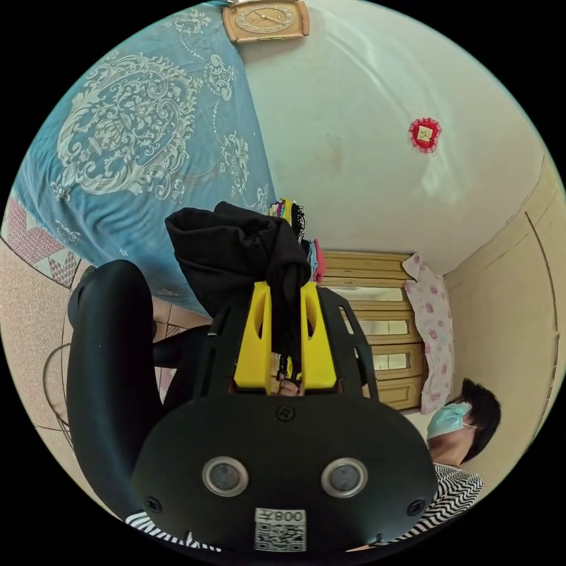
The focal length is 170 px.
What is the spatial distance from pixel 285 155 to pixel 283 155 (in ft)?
0.071

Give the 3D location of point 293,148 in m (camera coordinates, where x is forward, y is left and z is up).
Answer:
(1.137, -0.067, 1.220)

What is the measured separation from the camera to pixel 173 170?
14.01 inches

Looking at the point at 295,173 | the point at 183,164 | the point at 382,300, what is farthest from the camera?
the point at 382,300

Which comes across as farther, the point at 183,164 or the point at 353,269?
the point at 353,269

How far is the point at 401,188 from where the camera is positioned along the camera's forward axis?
127.3 centimetres

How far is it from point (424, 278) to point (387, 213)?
51.36 inches

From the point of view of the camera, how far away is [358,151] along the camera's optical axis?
1.051 metres

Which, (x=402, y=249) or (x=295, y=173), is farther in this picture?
(x=402, y=249)

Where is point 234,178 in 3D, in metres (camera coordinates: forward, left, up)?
(0.774, 0.280, 0.610)

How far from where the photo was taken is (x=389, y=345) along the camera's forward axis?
194.0cm

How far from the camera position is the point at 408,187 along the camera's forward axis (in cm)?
123.2

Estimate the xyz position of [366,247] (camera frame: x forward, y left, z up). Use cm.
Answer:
(237.8, -126.6, 64.0)

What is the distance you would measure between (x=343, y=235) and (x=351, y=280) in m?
0.673

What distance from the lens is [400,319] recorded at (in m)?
2.011

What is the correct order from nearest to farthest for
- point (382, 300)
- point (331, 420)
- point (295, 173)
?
1. point (331, 420)
2. point (295, 173)
3. point (382, 300)

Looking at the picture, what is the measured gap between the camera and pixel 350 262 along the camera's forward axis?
2.441m

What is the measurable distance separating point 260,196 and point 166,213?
3.259 feet

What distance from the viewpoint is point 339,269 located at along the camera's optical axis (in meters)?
2.447

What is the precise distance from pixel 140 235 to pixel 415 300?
9.409 ft

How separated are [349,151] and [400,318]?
2.159 metres

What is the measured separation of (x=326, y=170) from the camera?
51.75 inches
